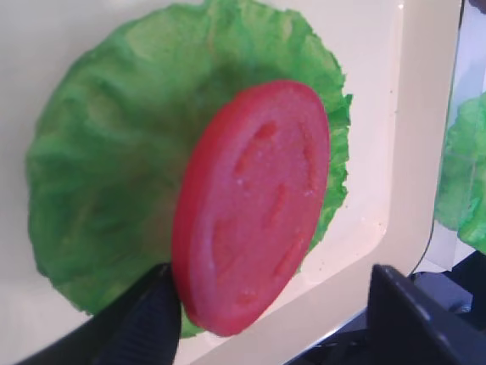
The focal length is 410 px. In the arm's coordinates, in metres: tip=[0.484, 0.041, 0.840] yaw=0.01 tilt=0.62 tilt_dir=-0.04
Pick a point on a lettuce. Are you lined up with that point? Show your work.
Lettuce: pixel (123, 120)
Where the gripper would land, going straight down: (260, 267)
Offset right in the picture ~ -0.027 m
Offset up in the picture ~ 0.044 m
Picture right, in the arm's axes = (cos(yaw), sin(yaw)) = (cos(0.01), sin(0.01)) = (1.000, 0.010)
Picture up, in the arm's axes = (-sin(yaw), cos(yaw)) = (-0.010, 1.000)
Move = offset right * picture right + offset up * picture up = -0.027 * (1.000, 0.010) + 0.044 * (-0.010, 1.000) = (-0.027, 0.044) m
Target = tip + move = (0.484, 0.041) + (-0.027, 0.044) = (0.457, 0.085) m
Length of the move = sqrt((-0.027)**2 + 0.044**2) = 0.052 m
Lined up (within 0.02 m)? 0.052 >= 0.02, so no
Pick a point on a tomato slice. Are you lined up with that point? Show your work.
Tomato slice: pixel (251, 197)
Where the gripper would land, going straight down: (260, 267)
Offset right in the picture ~ -0.003 m
Offset up in the picture ~ 0.025 m
Picture right, in the arm's axes = (cos(yaw), sin(yaw)) = (cos(0.01), sin(0.01)) = (1.000, 0.010)
Picture up, in the arm's axes = (-sin(yaw), cos(yaw)) = (-0.010, 1.000)
Move = offset right * picture right + offset up * picture up = -0.003 * (1.000, 0.010) + 0.025 * (-0.010, 1.000) = (-0.003, 0.025) m
Target = tip + move = (0.484, 0.041) + (-0.003, 0.025) = (0.481, 0.066) m
Length of the move = sqrt((-0.003)**2 + 0.025**2) = 0.025 m
Lined up (within 0.02 m)? 0.025 >= 0.02, so no
